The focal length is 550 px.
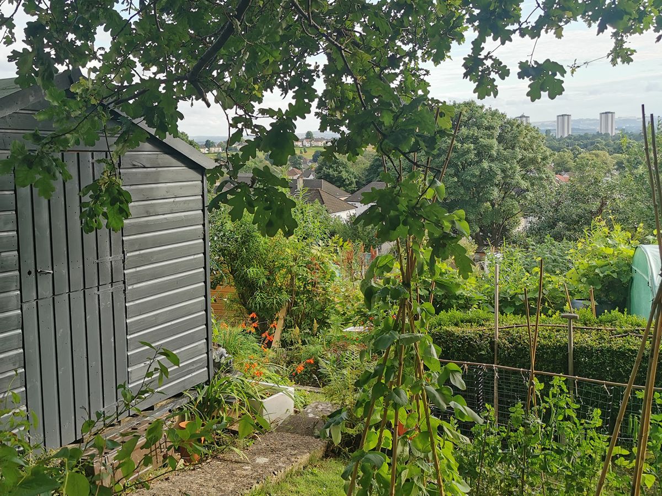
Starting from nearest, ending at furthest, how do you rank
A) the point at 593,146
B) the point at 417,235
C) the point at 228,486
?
the point at 417,235, the point at 228,486, the point at 593,146

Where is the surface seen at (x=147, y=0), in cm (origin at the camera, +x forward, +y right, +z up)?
(221, -74, 100)

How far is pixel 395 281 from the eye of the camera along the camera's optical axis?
6.28 ft

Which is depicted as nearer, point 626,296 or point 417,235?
point 417,235

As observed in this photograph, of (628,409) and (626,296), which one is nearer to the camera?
(628,409)

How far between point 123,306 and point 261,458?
1.66 m

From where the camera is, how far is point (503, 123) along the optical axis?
32594mm

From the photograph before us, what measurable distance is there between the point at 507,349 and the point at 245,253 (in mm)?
4777

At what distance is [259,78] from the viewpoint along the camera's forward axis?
2.56 meters

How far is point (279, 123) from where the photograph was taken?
154 centimetres

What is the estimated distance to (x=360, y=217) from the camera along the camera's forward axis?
1.52 m

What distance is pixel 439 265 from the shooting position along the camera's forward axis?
2.01 metres

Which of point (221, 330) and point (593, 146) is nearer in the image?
point (221, 330)

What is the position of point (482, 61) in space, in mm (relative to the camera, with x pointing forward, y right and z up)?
(2066, 572, 703)

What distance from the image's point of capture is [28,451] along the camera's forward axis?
1.30 m

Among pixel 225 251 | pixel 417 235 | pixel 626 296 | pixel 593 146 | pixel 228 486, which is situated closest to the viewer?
pixel 417 235

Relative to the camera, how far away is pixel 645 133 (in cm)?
182

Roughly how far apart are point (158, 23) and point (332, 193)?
122ft

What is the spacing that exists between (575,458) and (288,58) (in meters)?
2.37

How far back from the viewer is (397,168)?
175cm

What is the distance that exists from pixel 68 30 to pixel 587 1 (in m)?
2.13

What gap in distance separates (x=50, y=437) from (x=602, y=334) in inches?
184

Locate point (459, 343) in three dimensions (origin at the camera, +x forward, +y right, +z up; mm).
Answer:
(5398, 1268, -936)
